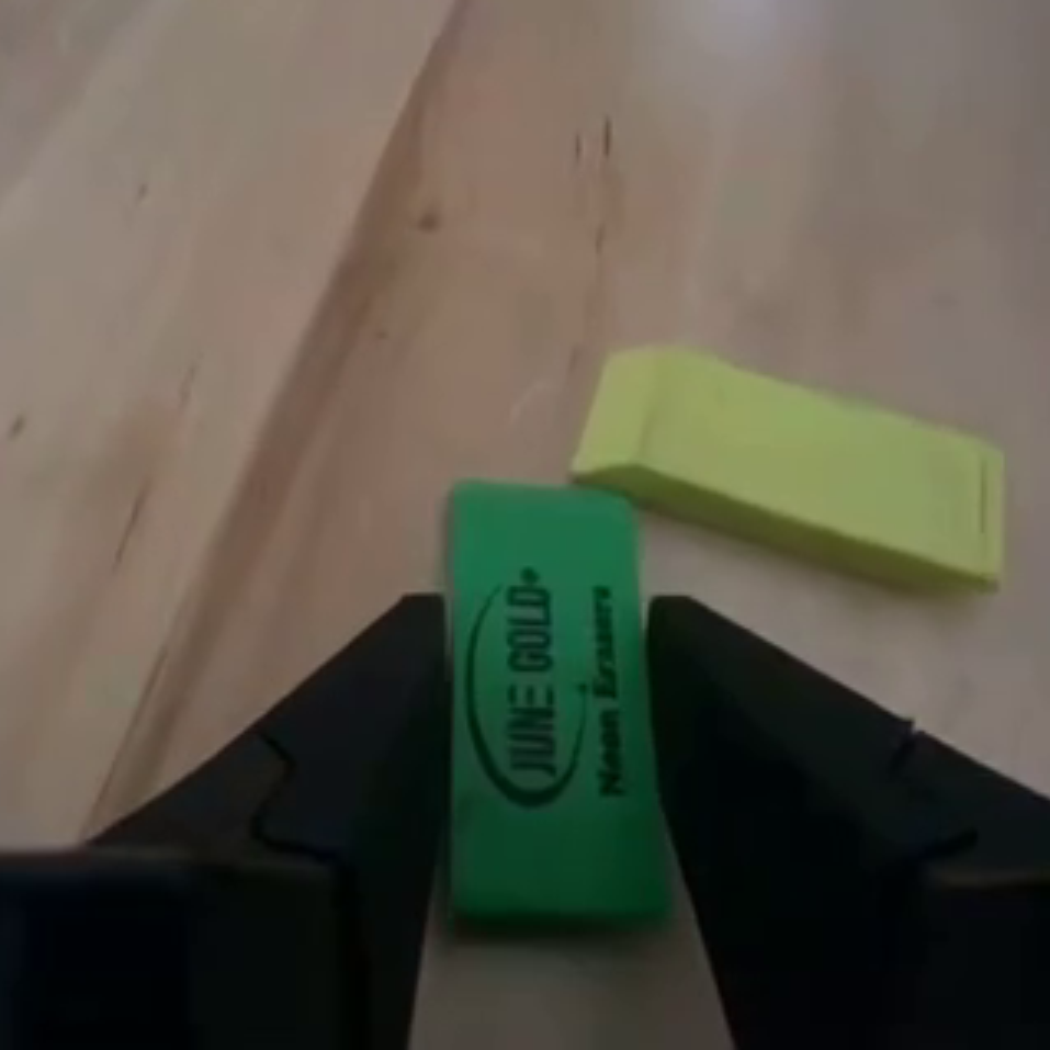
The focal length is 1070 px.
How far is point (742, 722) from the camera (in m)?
0.08
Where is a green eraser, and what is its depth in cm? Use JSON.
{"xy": [554, 699], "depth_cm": 10.7}
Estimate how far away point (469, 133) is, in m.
0.17
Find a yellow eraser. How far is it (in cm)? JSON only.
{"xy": [801, 472], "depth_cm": 12.8}
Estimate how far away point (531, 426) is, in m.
0.14
